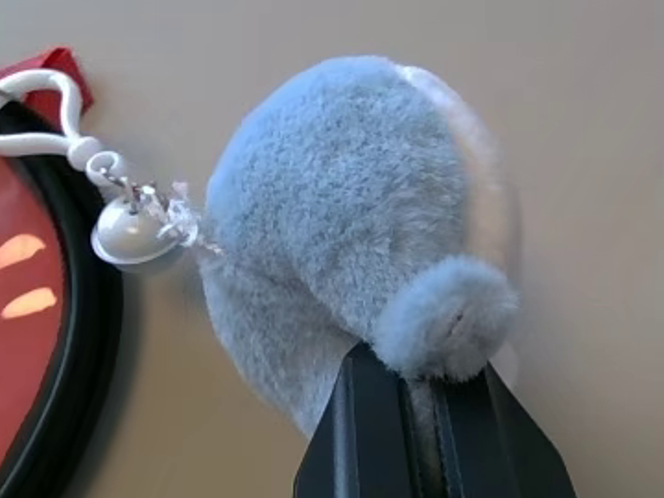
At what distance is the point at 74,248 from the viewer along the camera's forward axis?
0.641 ft

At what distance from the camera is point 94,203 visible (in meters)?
0.207

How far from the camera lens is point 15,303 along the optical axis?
0.646 ft

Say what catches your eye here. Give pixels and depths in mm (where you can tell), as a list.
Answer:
- small grey pouch [355,218]
- white clip [34,115]: 218 mm

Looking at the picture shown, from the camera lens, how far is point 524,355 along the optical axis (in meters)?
0.193
